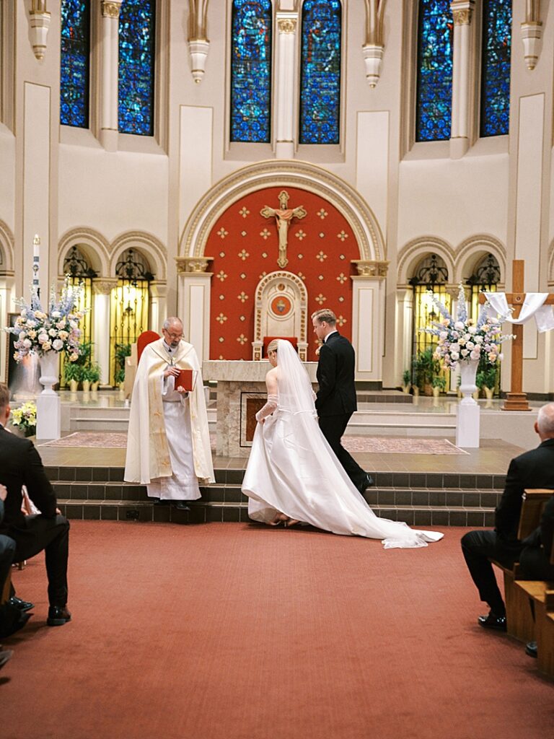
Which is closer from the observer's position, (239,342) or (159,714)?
(159,714)

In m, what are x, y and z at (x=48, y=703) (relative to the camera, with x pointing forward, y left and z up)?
(3.89, 0.93, -1.37)

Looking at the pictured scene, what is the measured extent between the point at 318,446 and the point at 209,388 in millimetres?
8656

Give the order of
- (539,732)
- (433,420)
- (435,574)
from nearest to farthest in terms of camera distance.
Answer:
1. (539,732)
2. (435,574)
3. (433,420)

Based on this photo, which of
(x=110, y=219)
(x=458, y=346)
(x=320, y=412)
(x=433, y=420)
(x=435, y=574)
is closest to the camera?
(x=435, y=574)

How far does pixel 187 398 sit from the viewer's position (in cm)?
820

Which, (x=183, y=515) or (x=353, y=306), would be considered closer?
(x=183, y=515)

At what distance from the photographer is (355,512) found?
24.6ft

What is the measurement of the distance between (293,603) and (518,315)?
9.13 m

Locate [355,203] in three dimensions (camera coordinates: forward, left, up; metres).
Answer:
(17.94, -1.48, 3.13)

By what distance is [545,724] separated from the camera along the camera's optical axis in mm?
3732

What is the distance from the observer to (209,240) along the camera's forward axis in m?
18.1

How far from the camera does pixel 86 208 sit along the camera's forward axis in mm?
17609

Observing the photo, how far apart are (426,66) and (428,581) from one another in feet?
48.3

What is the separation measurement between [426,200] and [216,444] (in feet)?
32.4

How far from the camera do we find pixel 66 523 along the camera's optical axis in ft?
16.6

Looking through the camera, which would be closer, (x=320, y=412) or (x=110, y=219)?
(x=320, y=412)

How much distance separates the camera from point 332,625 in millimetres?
5102

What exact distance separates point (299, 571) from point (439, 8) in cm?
1516

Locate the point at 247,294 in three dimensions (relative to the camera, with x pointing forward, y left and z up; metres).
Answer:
(18.14, 0.57, 1.43)

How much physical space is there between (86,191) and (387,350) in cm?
643

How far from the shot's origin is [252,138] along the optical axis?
1888cm

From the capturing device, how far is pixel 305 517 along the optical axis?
7629 millimetres
